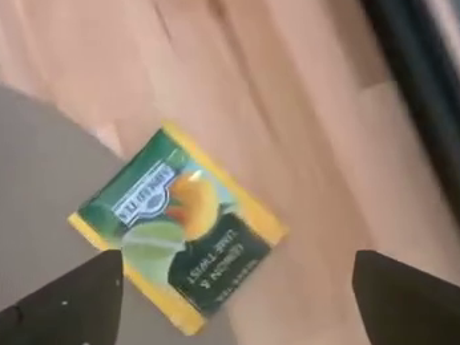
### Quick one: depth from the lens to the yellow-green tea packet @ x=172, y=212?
The photo places the yellow-green tea packet @ x=172, y=212 at a depth of 19.5 cm.

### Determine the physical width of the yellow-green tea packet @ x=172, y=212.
The span of the yellow-green tea packet @ x=172, y=212 from edge to edge is 7.5 cm.

